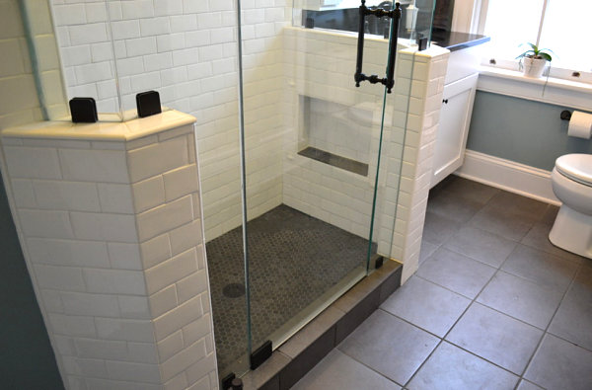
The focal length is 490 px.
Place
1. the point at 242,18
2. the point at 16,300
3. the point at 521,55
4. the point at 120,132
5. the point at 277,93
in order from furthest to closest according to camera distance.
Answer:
the point at 521,55
the point at 277,93
the point at 242,18
the point at 16,300
the point at 120,132

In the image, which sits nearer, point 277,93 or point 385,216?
point 277,93

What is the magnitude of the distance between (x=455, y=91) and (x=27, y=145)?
2460 mm

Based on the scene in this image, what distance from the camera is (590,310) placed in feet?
7.39

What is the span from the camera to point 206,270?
1.33 m

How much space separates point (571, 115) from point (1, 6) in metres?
2.94

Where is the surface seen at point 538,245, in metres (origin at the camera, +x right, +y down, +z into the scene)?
(1.35, 0.28, 2.72)

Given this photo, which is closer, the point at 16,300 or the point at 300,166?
the point at 16,300

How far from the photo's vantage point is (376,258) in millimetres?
2293

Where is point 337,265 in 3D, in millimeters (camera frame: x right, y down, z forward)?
(181, 303, 2113)

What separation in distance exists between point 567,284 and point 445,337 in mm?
794

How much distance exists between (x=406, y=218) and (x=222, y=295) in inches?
37.6

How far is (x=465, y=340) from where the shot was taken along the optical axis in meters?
2.08

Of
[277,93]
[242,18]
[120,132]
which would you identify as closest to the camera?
[120,132]

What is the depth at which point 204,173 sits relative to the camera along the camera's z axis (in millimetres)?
1776

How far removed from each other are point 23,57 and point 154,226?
0.46 m

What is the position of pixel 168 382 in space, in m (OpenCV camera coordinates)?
(-0.35, 0.52, 1.35)

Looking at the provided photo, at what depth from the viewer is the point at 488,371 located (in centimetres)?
193

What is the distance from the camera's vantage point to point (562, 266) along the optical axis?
2.55 metres

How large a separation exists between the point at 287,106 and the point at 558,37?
2047 millimetres

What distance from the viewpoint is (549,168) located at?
312 centimetres

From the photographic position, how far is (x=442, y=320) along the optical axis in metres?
2.19
